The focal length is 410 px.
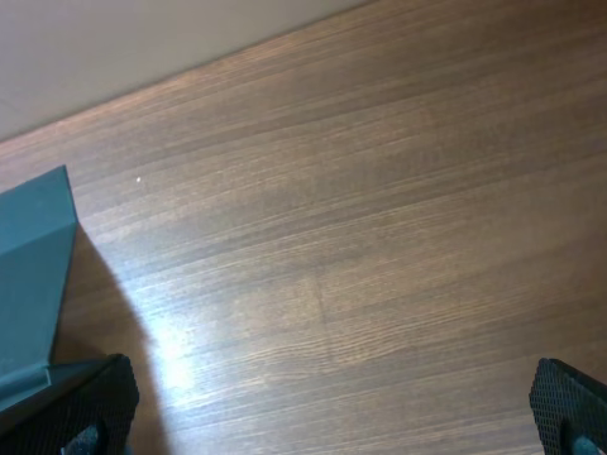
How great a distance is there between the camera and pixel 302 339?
0.424 metres

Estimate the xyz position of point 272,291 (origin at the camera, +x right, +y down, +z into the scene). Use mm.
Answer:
(-32, 68, 441)

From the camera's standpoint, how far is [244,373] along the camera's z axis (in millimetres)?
431

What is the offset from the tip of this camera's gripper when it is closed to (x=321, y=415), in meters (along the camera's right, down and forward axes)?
(0.012, 0.152, 0.311)

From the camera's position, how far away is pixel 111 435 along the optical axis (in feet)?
0.290

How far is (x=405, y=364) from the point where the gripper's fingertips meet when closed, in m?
0.332

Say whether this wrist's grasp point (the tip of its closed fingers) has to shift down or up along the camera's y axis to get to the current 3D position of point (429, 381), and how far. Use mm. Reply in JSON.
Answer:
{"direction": "down", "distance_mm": 115}

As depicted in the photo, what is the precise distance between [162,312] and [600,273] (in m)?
0.452

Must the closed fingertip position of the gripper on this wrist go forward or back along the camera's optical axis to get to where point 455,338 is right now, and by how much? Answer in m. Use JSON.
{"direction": "forward", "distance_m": 0.296}

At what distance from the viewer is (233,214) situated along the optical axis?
468mm

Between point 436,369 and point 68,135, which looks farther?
point 68,135

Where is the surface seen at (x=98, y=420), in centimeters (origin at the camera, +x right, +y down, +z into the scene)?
(-4.0, 3.8, 8.3)

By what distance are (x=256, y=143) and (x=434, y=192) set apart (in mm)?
208

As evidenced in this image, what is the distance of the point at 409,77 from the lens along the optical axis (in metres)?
0.452

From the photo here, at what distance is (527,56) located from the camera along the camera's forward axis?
426 mm

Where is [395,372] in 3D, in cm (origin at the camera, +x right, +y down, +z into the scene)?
(9.1, 14.3, 39.8)

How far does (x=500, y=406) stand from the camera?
0.371m

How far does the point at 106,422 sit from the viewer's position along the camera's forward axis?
0.285ft

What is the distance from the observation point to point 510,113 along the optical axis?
1.376ft

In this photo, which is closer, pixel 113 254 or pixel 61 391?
pixel 61 391

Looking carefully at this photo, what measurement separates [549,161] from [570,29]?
0.154m

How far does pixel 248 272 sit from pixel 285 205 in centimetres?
8.3

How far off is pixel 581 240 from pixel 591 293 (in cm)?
5.2

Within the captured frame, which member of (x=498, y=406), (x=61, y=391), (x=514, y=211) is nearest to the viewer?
(x=61, y=391)

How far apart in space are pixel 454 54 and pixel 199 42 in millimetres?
291

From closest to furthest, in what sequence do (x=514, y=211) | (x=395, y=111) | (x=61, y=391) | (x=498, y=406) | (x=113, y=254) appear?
(x=61, y=391)
(x=498, y=406)
(x=514, y=211)
(x=395, y=111)
(x=113, y=254)

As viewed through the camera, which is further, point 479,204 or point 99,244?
point 99,244
